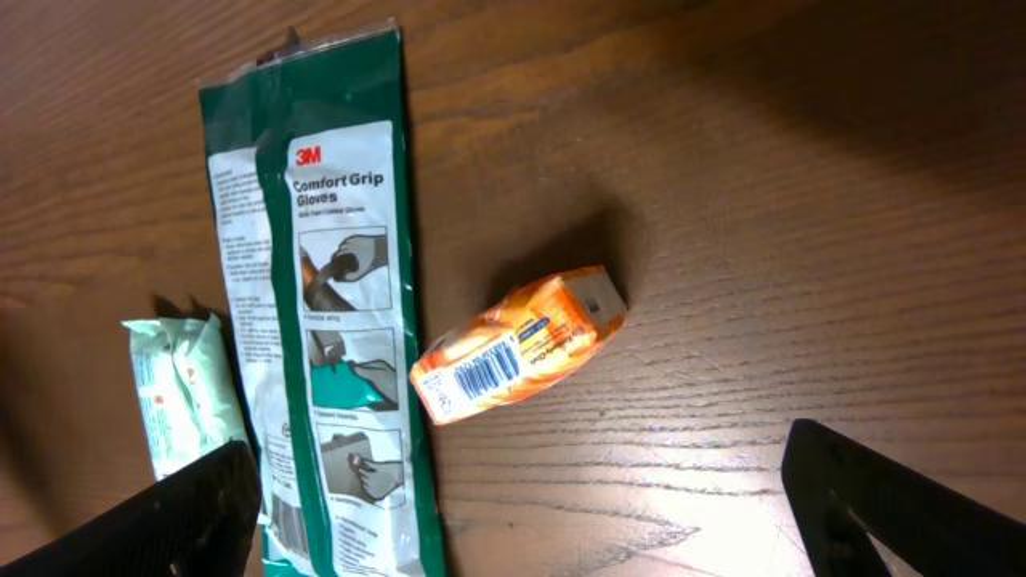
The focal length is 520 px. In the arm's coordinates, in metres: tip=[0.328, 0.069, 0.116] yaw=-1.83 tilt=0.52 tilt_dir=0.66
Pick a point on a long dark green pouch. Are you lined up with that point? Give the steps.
Long dark green pouch: pixel (305, 111)
Going straight down, the gripper lands at: (639, 338)
Gap right in the image ≈ -0.162 m
Gap up in the image ≈ 0.099 m
Image right, in the arm's axes = (cos(yaw), sin(yaw)) = (cos(-1.83), sin(-1.83)) = (-0.256, -0.967)
Image up, in the arm's axes = (-sin(yaw), cos(yaw)) = (0.967, -0.256)
Move = gap right * image right + gap up * image up = -0.162 * (-0.256, -0.967) + 0.099 * (0.967, -0.256) = (0.137, 0.131) m
Goal = tip + move = (0.328, 0.069) + (0.137, 0.131) = (0.465, 0.200) m
Length of the move = sqrt(0.137^2 + 0.131^2) = 0.190 m
Lined up (within 0.02 m)? 0.190 >= 0.02, so no
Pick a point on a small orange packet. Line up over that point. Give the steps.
Small orange packet: pixel (529, 342)
Going straight down, the gripper lands at: (639, 338)
Gap right in the image ≈ -0.026 m
Gap up in the image ≈ 0.008 m
Image right, in the arm's axes = (cos(yaw), sin(yaw)) = (cos(-1.83), sin(-1.83)) = (-0.256, -0.967)
Image up, in the arm's axes = (-sin(yaw), cos(yaw)) = (0.967, -0.256)
Move = gap right * image right + gap up * image up = -0.026 * (-0.256, -0.967) + 0.008 * (0.967, -0.256) = (0.014, 0.023) m
Goal = tip + move = (0.328, 0.069) + (0.014, 0.023) = (0.342, 0.092) m
Length of the move = sqrt(0.014^2 + 0.023^2) = 0.027 m
Lined up already (within 0.02 m)? 0.027 >= 0.02, so no
